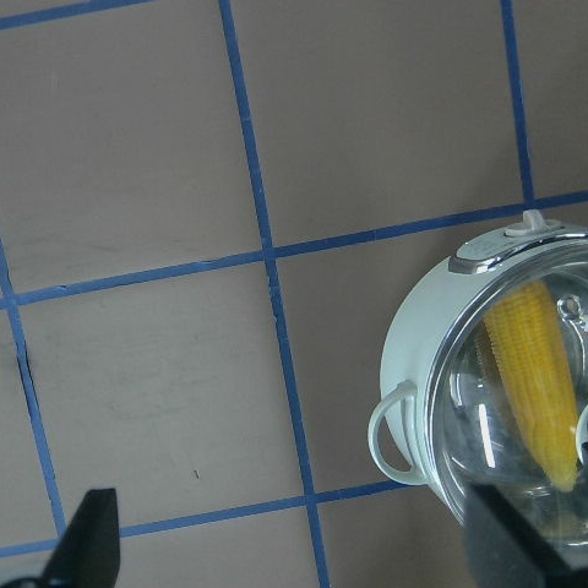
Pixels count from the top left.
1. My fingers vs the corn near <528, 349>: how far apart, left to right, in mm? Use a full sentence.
The side offset from the fingertips to the corn near <528, 349> works out to 206 mm right.
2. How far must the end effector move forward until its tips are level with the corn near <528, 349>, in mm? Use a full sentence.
Along the gripper's pointing direction, the corn near <528, 349> lies ahead of the fingertips by 272 mm.
